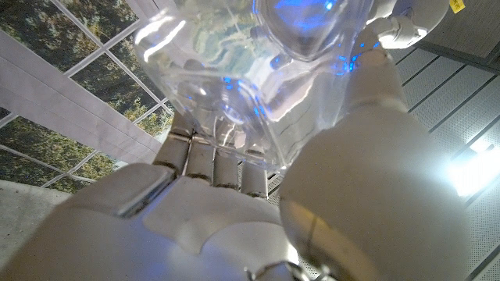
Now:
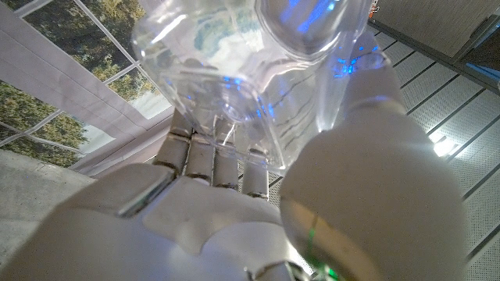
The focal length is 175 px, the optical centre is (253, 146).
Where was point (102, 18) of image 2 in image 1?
[133, 68]
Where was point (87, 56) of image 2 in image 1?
[120, 101]
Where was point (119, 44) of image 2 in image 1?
[146, 88]
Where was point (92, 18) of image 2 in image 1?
[125, 69]
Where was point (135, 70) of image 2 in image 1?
[160, 109]
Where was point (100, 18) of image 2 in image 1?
[131, 68]
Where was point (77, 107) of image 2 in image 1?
[111, 146]
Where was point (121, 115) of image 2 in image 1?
[148, 150]
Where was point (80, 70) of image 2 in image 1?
[114, 114]
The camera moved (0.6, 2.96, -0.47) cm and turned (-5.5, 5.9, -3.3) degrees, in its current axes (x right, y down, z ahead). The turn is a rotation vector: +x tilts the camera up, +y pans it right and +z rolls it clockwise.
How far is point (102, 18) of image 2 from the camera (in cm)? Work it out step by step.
In image 1: (133, 68)
Lens distortion: small, but non-square pixels can throw off triangulation
Estimated depth ≈ 45.2 cm
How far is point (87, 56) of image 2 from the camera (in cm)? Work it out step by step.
In image 1: (120, 101)
Lens distortion: small, but non-square pixels can throw off triangulation
Estimated depth ≈ 48.9 cm
